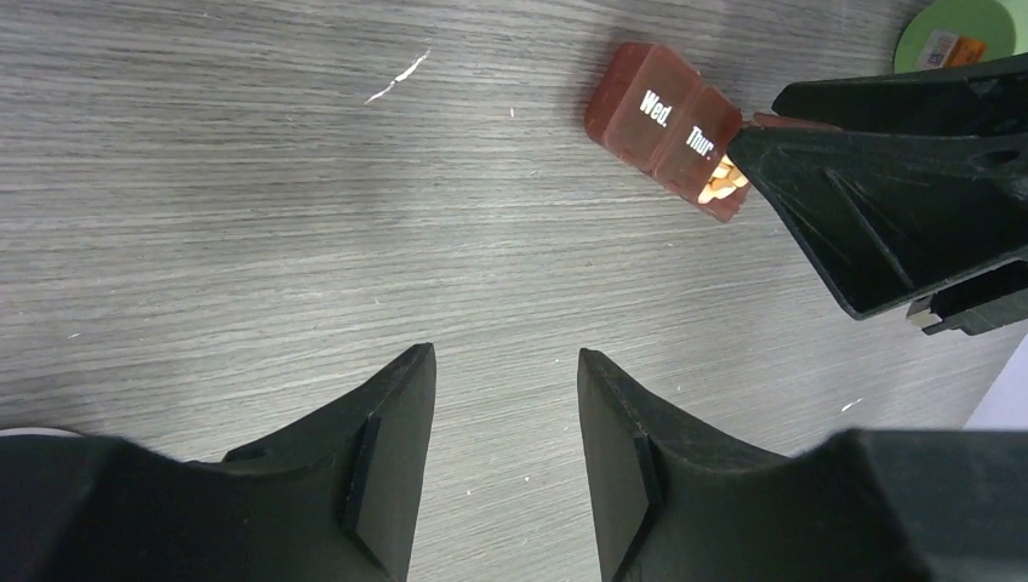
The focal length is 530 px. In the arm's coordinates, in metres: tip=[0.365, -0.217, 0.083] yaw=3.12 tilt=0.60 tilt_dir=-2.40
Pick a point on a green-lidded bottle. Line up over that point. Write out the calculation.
Green-lidded bottle: pixel (965, 30)
Where the gripper would land: (427, 269)
Gap right in the picture: about 0.243 m
Gap up in the picture: about 0.084 m
Picture right, in the arm's axes = (cos(yaw), sin(yaw)) = (cos(3.12), sin(3.12)) = (-1.000, 0.022)
Picture up, in the arm's axes = (-sin(yaw), cos(yaw)) = (-0.022, -1.000)
Move = gap right * picture right + gap up * picture up = 0.243 * (-1.000, 0.022) + 0.084 * (-0.022, -1.000) = (-0.245, -0.079) m
New position = tip + move = (0.365, -0.217) + (-0.245, -0.079) = (0.120, -0.296) m
Length of the move = sqrt((-0.245)^2 + (-0.079)^2) = 0.257 m
Lined up before moving (within 0.02 m)? 0.257 >= 0.02, so no
